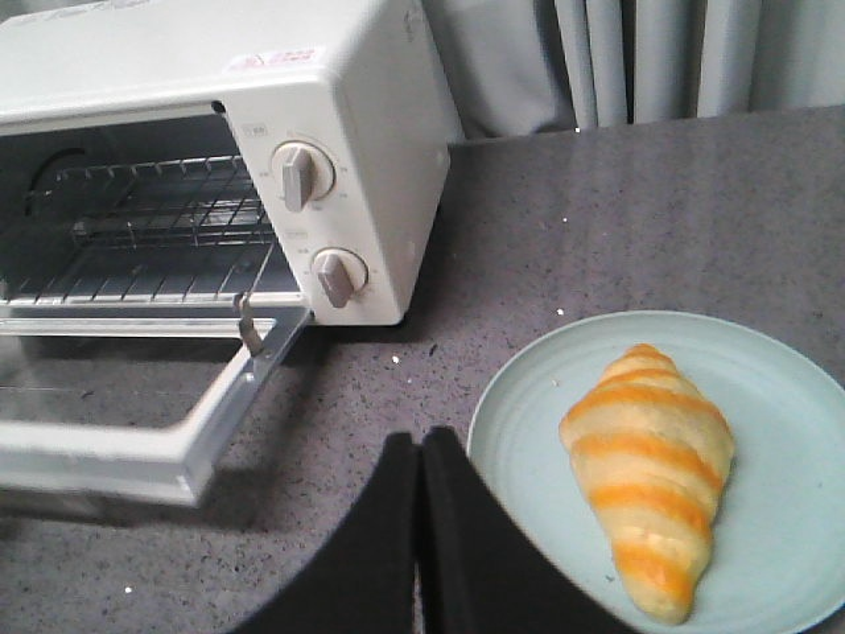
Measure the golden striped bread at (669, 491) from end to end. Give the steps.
Actual span ≈ 11.3 cm
Edge pixels: (612, 363), (704, 568)
Span in the image = √((704 − 612)² + (568 − 363)²) = 225 px
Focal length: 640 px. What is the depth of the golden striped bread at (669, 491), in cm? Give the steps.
Depth = focal length × actual span ÷ span in the image = 640 × 11.3 ÷ 225 = 32.1 cm
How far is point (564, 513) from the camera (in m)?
0.34
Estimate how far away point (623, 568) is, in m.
0.30
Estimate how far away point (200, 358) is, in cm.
48.9
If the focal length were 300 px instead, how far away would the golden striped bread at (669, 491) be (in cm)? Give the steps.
Depth = focal length × actual span ÷ span in the image = 300 × 11.3 ÷ 225 = 15.1 cm
